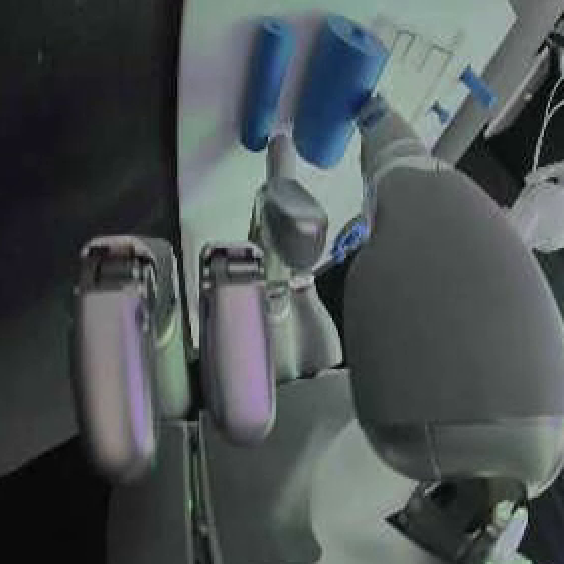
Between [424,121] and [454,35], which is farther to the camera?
[424,121]

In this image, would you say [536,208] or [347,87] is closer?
[347,87]

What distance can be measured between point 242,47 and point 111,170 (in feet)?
0.23

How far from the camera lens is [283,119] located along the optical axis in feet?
0.45

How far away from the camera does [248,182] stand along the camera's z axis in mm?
162

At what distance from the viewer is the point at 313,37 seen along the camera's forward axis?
105mm

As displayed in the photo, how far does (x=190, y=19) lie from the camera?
2.92 inches

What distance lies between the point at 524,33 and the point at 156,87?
0.53m

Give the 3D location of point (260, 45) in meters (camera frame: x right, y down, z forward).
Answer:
(-0.011, -0.070, 0.086)

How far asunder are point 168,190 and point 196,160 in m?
0.02

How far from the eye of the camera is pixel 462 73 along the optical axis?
20.2 cm

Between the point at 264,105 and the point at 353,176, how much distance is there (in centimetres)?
16.5

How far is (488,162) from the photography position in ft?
6.51

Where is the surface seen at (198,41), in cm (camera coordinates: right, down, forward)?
(-3.4, -6.8, 8.2)

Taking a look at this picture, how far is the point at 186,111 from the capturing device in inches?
4.02

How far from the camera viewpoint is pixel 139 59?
78 mm

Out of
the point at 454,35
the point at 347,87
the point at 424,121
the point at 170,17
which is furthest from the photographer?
the point at 424,121

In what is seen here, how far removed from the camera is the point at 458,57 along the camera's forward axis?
0.18 m

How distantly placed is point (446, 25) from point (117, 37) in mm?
215

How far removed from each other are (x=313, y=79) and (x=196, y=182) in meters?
0.07

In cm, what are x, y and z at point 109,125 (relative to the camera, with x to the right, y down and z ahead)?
(-7.0, -4.5, 9.0)

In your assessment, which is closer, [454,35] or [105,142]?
[105,142]

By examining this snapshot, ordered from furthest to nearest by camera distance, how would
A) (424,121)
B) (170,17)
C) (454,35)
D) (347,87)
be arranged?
(424,121) → (454,35) → (347,87) → (170,17)
